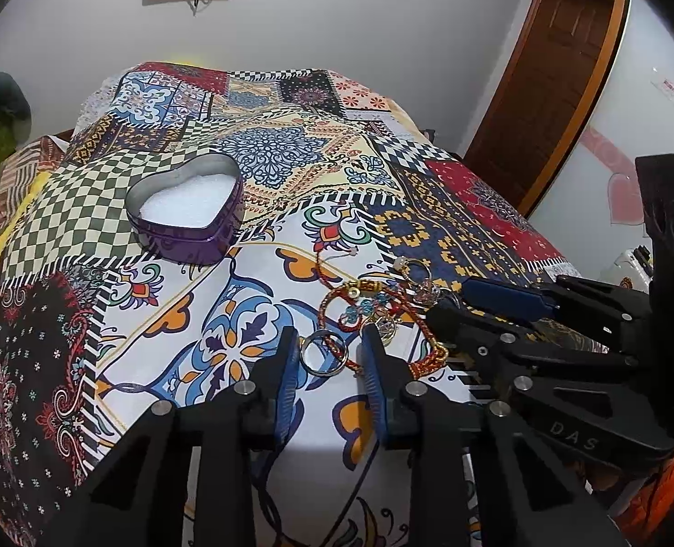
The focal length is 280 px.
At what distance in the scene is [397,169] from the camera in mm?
287

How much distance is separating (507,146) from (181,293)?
2.08 metres

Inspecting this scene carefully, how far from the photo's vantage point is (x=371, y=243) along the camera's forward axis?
18.2 cm

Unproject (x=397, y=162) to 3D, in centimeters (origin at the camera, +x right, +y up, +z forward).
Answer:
(6.9, 12.5, 29.5)

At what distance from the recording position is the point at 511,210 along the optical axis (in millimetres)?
316

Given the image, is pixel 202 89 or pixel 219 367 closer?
pixel 219 367

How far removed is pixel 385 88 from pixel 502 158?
3.088 feet

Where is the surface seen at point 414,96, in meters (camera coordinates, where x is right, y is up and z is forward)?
(0.511, 1.152, 1.506)

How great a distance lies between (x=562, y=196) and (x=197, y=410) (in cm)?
134.6

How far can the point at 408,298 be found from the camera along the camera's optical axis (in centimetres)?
15.8

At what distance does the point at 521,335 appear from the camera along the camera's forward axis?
99 mm

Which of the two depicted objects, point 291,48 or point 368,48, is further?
point 368,48

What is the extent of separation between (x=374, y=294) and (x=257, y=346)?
70 millimetres

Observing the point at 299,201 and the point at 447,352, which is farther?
the point at 299,201

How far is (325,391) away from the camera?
110 millimetres

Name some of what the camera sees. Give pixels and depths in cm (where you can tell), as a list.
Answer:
- plain silver ring [323,352]
- patchwork bedspread [258,154]: 26.7 cm

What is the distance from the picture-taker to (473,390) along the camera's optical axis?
0.11m

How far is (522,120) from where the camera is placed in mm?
1354
